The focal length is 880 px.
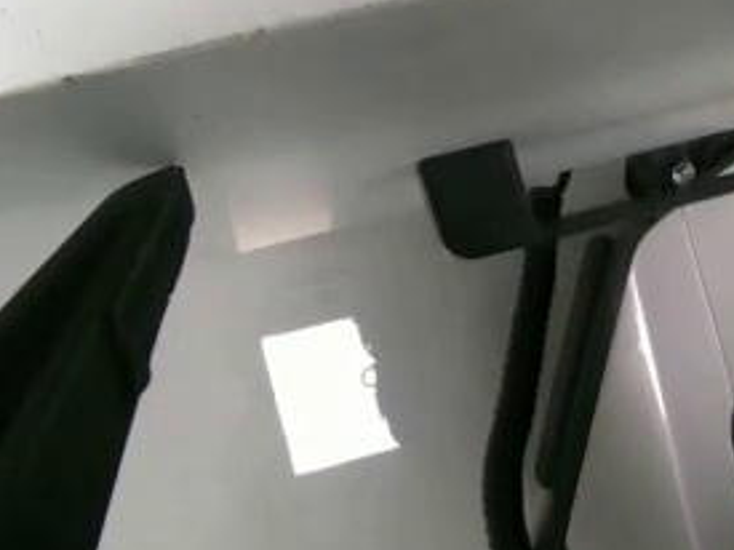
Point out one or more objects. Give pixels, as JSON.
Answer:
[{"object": "handle", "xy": [641, 180]}]

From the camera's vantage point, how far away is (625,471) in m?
0.396

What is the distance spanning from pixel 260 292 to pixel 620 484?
0.290 meters

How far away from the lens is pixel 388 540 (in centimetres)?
62.1

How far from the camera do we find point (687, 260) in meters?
0.379

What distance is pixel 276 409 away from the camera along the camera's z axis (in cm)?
60.6

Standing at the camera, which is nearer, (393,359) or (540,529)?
(540,529)

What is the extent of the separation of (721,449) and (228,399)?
339mm

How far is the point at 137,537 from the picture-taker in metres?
0.623

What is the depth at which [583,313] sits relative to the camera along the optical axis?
404mm

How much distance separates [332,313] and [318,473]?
0.365ft

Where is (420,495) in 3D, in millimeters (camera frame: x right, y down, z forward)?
(39, 154, 616)

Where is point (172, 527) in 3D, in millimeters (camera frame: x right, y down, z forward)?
(-130, 171, 617)

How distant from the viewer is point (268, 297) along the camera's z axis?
23.69 inches

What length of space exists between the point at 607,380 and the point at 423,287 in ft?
0.737

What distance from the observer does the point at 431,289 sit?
60.0cm
